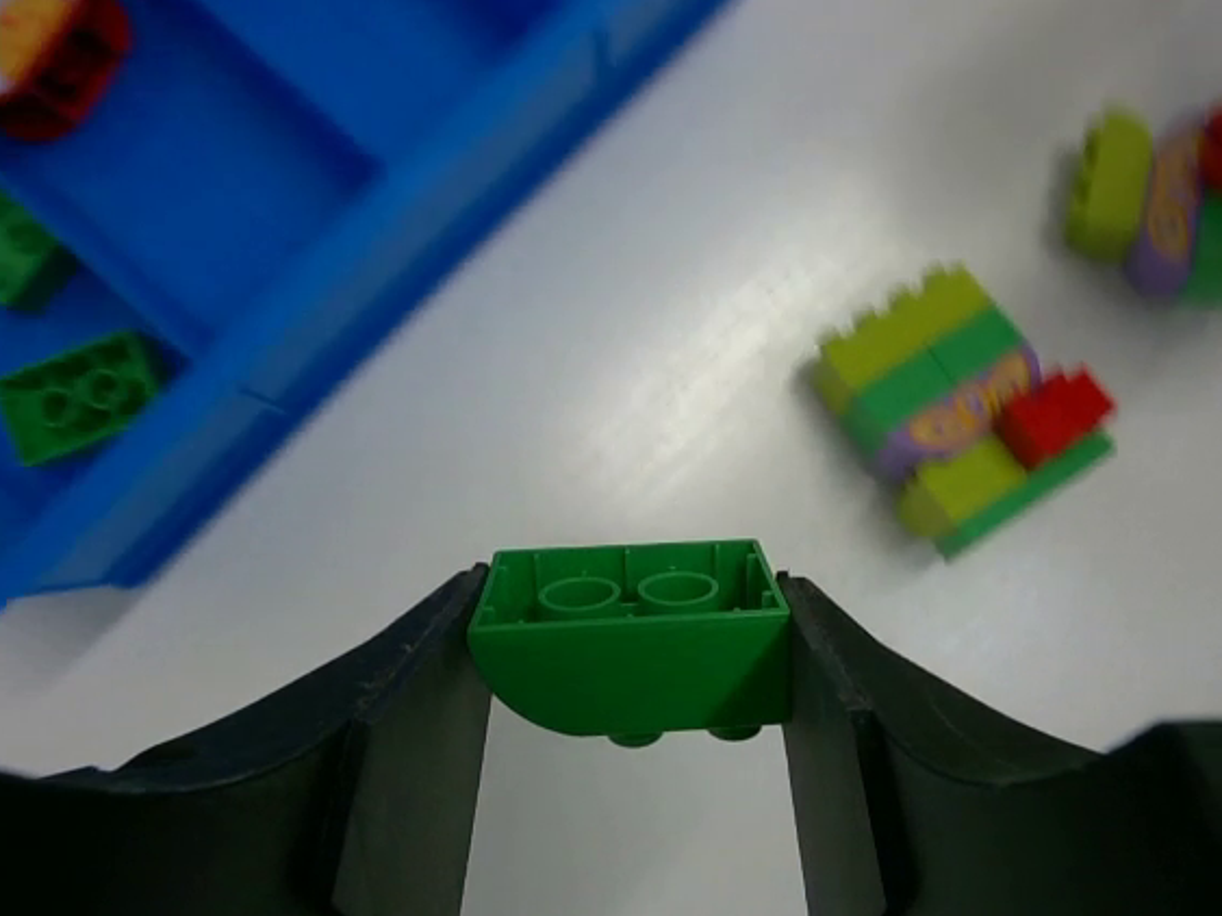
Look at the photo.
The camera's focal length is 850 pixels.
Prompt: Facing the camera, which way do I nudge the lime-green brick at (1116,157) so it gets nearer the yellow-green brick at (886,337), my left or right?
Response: right

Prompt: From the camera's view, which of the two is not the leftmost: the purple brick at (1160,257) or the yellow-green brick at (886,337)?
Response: the purple brick

